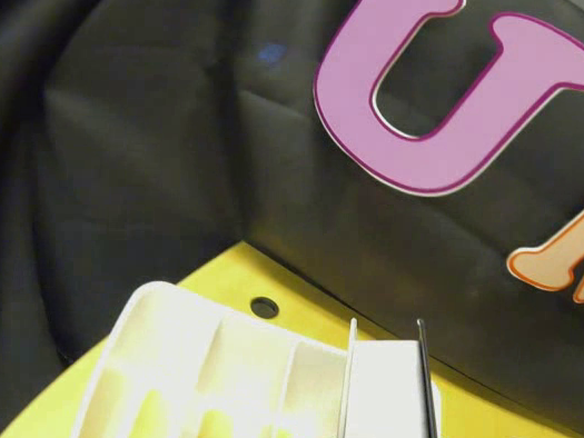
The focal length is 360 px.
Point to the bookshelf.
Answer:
[194, 418]

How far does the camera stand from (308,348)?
31.7cm

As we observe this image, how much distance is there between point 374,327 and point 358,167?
366 mm

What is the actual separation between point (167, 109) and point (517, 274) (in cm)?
56.6

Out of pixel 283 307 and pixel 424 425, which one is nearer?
pixel 424 425

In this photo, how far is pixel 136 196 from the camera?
555 millimetres

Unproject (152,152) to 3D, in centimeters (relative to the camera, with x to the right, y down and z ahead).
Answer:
(-22.4, -12.6, 53.1)

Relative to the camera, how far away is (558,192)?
0.326 metres

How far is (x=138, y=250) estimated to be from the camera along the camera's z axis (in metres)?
0.604

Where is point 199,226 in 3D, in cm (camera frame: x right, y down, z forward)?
(-17.3, 0.9, 65.3)

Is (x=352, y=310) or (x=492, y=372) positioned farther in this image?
(x=352, y=310)

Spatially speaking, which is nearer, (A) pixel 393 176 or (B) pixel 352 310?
(A) pixel 393 176

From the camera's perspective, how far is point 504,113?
0.289m

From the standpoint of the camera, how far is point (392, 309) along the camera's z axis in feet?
1.827

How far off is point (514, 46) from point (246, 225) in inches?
20.62

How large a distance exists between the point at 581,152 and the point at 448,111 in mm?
159

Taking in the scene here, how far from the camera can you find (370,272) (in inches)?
21.11

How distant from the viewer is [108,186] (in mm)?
519
